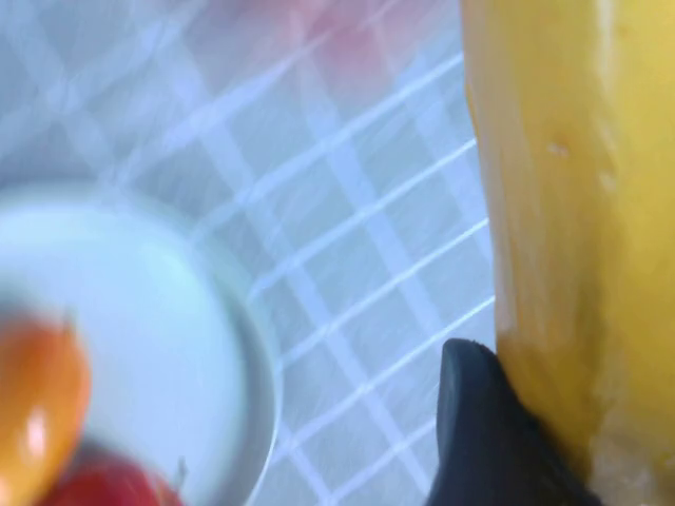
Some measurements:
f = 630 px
<question>What depth does the camera see the surface at 368,341 at? (in centimetres) A rough figure will do. Write numbers in words.</question>
<answer>thirty-four centimetres</answer>
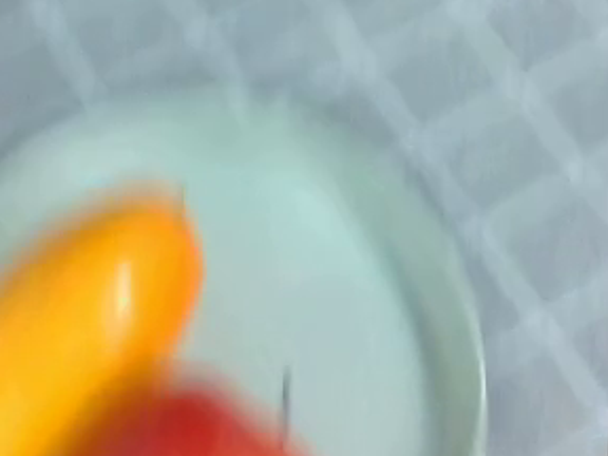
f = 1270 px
<question>What depth does the camera see the surface at 191,100 at? (in centimetres) A rough figure will do. Write numbers in words.</question>
<answer>forty-seven centimetres</answer>
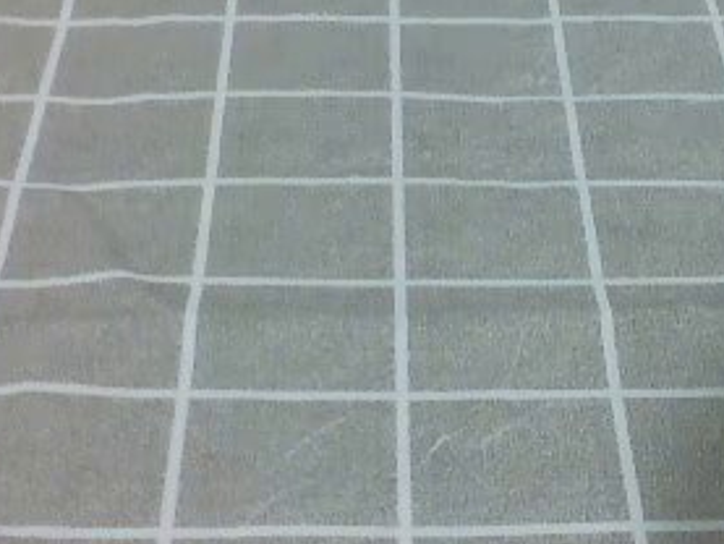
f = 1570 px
<question>What depth does the camera see the surface at 516,74 at? (in centimetres) A rough figure will do. Write numbers in words.</question>
<answer>forty-four centimetres</answer>
